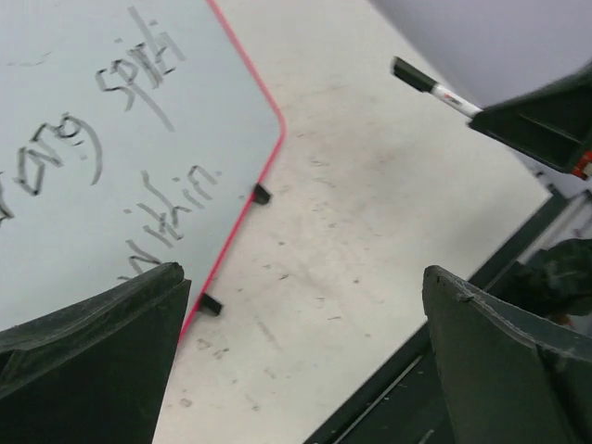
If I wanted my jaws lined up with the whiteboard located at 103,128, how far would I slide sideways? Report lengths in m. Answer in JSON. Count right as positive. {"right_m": -0.175}
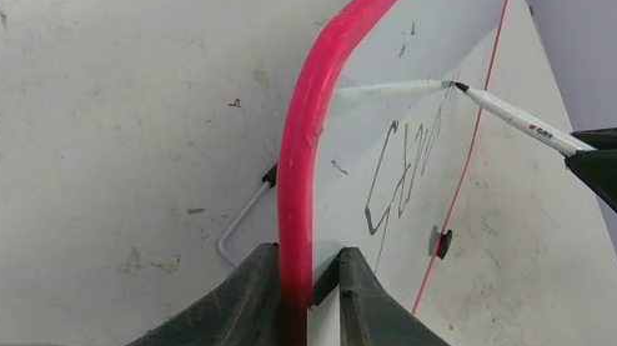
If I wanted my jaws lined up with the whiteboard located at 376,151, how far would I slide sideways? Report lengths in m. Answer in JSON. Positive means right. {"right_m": 0.019}
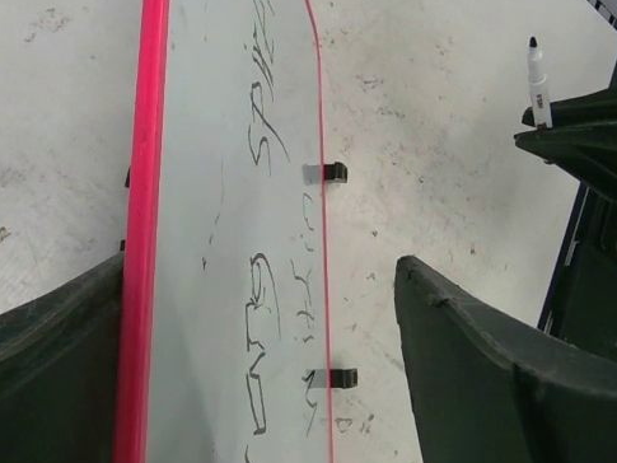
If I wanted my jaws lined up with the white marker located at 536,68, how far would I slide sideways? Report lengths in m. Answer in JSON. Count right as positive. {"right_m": 0.149}
